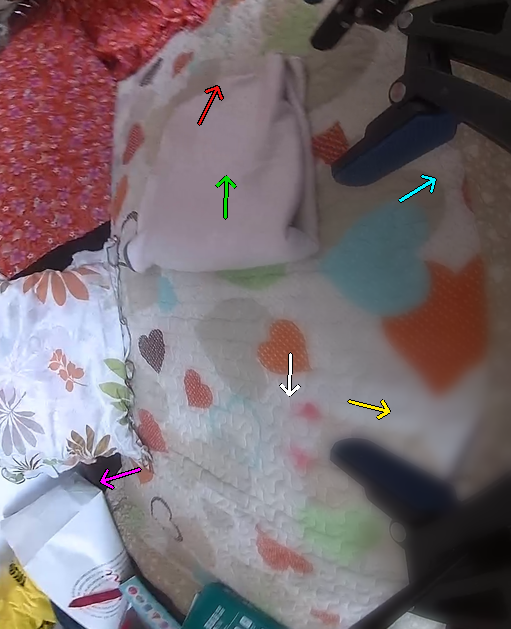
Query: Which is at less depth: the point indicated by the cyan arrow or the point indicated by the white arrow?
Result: the point indicated by the cyan arrow
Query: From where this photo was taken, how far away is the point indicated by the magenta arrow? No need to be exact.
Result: 61 cm
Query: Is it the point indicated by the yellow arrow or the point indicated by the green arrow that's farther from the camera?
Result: the point indicated by the green arrow
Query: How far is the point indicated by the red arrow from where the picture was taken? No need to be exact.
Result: 27 cm
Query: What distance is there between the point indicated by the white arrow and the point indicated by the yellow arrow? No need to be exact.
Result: 10 cm
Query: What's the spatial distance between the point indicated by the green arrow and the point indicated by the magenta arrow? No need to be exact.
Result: 76 cm
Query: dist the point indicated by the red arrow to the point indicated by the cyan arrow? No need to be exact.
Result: 25 cm
